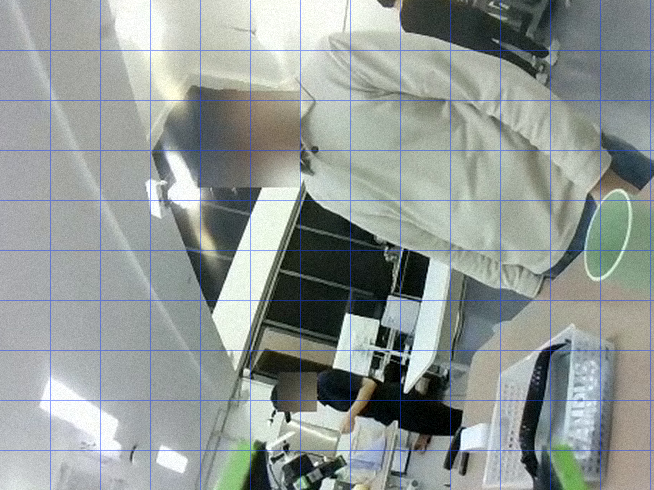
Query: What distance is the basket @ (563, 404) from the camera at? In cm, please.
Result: Roughly 61 cm from the viewpoint.
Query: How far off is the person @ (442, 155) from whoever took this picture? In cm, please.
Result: About 85 cm.
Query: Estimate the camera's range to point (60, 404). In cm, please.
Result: 232 cm.
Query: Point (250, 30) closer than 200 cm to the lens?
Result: no
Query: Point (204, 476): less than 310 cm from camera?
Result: no
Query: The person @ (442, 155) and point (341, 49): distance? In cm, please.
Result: Roughly 25 cm in a straight line.
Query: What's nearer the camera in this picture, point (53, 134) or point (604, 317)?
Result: Should be point (604, 317).
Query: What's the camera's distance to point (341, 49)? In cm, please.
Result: Looks like 81 cm.
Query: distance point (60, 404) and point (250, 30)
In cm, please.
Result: It's about 332 cm.
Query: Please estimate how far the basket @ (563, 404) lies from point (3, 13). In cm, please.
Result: roughly 203 cm
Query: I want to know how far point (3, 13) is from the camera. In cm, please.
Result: 148 cm.
